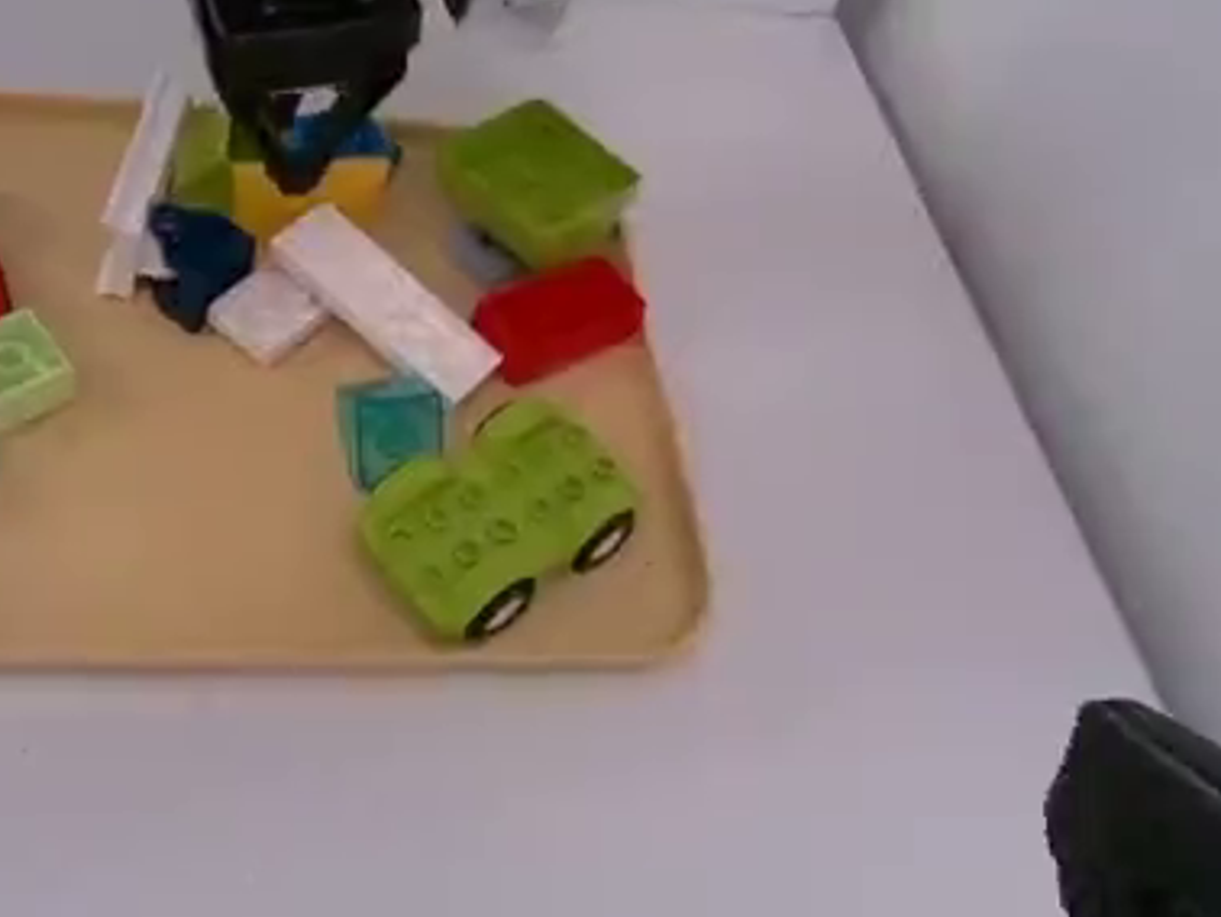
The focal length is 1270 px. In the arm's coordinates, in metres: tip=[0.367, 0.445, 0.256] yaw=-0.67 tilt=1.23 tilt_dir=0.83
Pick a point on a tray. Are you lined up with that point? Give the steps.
Tray: pixel (166, 524)
Where the gripper would land if lowered straight down: below the picture
Offset right in the picture ≈ -0.050 m
Offset up in the picture ≈ 0.211 m
Picture right, in the arm's axes = (cos(yaw), sin(yaw)) = (cos(-0.67), sin(-0.67)) = (0.784, -0.621)
Picture up, in the arm's axes = (-sin(yaw), cos(yaw)) = (0.621, 0.784)
Move = offset right × picture right + offset up × picture up = -0.050 × (0.784, -0.621) + 0.211 × (0.621, 0.784) = (0.092, 0.196) m
Goal = tip + move = (0.367, 0.445) + (0.092, 0.196) = (0.459, 0.641) m
Distance to move = √(0.092² + 0.196²) = 0.217 m
Lined up (within 0.02 m)? 0.217 ≥ 0.02, so no
